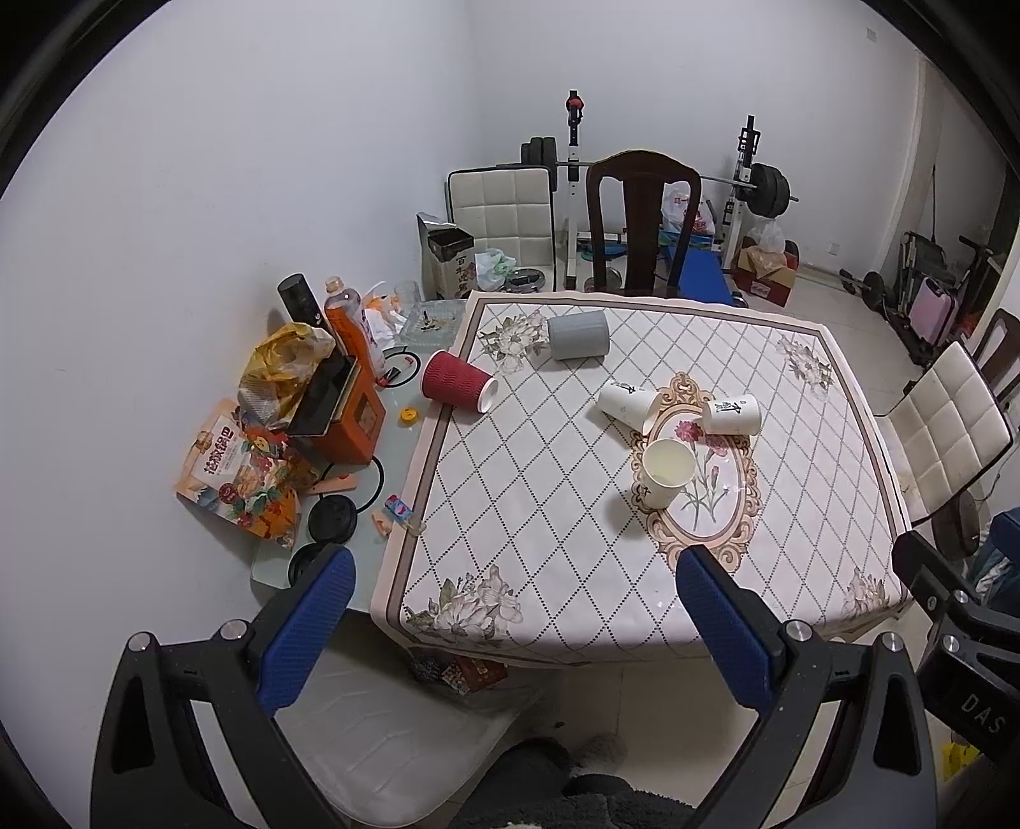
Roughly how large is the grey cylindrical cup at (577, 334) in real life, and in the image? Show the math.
Physical span: about 10.9 cm
Opposite edges: (548, 338), (609, 331)
Span in pixels = sqrt((609 - 548)^2 + (338 - 331)^2) = 61 px
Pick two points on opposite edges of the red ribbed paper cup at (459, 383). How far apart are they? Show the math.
Physical span: about 7.5 cm
Opposite edges: (451, 405), (467, 363)
Span in pixels = sqrt((467 - 451)^2 + (405 - 363)^2) = 45 px
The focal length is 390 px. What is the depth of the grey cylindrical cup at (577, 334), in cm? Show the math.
Depth = focal length * physical span / span in pixels = 390 * 10.9 / 61 = 69.7 cm
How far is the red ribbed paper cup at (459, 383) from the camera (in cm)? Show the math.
Depth = focal length * physical span / span in pixels = 390 * 7.5 / 45 = 65.0 cm
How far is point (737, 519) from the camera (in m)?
0.512
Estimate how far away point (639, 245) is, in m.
1.288
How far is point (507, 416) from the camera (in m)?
0.666
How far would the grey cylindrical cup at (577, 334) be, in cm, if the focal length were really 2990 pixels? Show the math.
Depth = focal length * physical span / span in pixels = 2990 * 10.9 / 61 = 534.3 cm
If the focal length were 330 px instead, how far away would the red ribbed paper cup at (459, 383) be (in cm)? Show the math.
Depth = focal length * physical span / span in pixels = 330 * 7.5 / 45 = 55.0 cm
